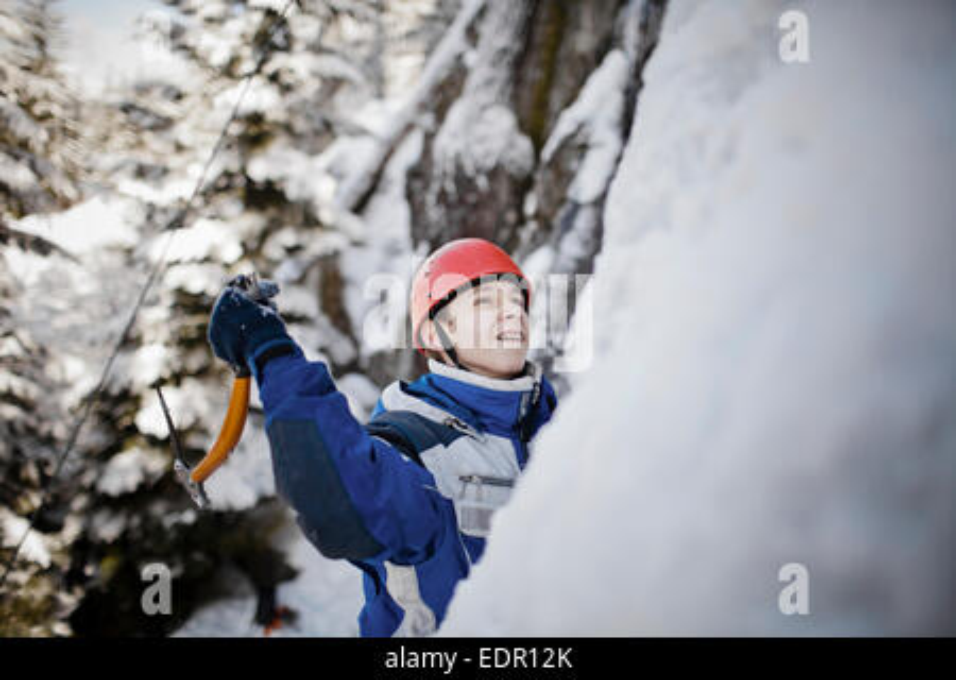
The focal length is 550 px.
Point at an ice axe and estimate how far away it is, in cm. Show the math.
Position in the image: (232, 411)
Opposite edges: (196, 504), (264, 281)
Size in the image = sqrt((264 - 196)^2 + (504 - 281)^2) = 233 px
Actual size: about 46.3 cm
Distance = focal length * actual size / size in the image = 550 * 46.3 / 233 = 109.3 cm
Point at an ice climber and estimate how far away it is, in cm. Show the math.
Position in the image: (408, 434)
Opposite edges: (362, 634), (451, 243)
Size in the image = sqrt((451 - 362)^2 + (634 - 243)^2) = 401 px
Actual size: about 76.0 cm
Distance = focal length * actual size / size in the image = 550 * 76.0 / 401 = 104.2 cm
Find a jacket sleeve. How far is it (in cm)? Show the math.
Position in the image: (343, 470)
Opposite edges: (264, 368), (415, 559)
Size in the image = sqrt((415 - 264)^2 + (559 - 368)^2) = 243 px
Actual size: about 38.6 cm
Distance = focal length * actual size / size in the image = 550 * 38.6 / 243 = 87.4 cm
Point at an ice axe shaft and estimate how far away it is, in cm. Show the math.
Position in the image: (226, 430)
Opposite edges: (200, 483), (249, 375)
Size in the image = sqrt((249 - 200)^2 + (483 - 375)^2) = 119 px
Actual size: about 23.6 cm
Distance = focal length * actual size / size in the image = 550 * 23.6 / 119 = 109.1 cm
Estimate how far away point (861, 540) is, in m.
0.538
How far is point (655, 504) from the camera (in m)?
0.599
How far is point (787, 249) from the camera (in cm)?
61.8
